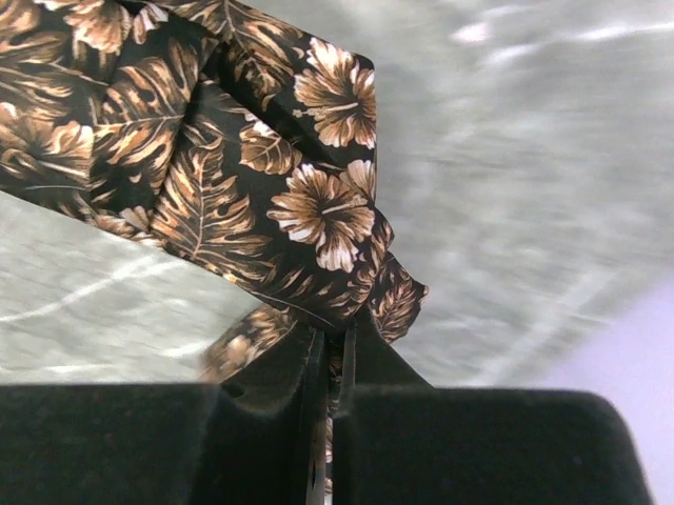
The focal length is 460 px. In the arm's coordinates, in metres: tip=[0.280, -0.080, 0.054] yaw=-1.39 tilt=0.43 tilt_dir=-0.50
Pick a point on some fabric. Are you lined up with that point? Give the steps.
Fabric: at (167, 116)
Going straight down, the gripper lands at: (312, 237)
Offset right in the picture ≈ -0.039 m
Offset up in the picture ≈ 0.068 m
Picture right, in the arm's axes = (cos(yaw), sin(yaw)) = (cos(-1.39), sin(-1.39)) = (0.180, -0.984)
Picture up, in the arm's axes = (-sin(yaw), cos(yaw)) = (0.984, 0.180)
Move = offset right · picture right + offset up · picture up = -0.039 · (0.180, -0.984) + 0.068 · (0.984, 0.180) = (0.060, 0.051) m
Target = tip + move = (0.280, -0.080) + (0.060, 0.051) = (0.340, -0.029) m
Distance to move = √(0.060² + 0.051²) = 0.079 m
Lined up (within 0.02 m)? 0.079 ≥ 0.02, so no
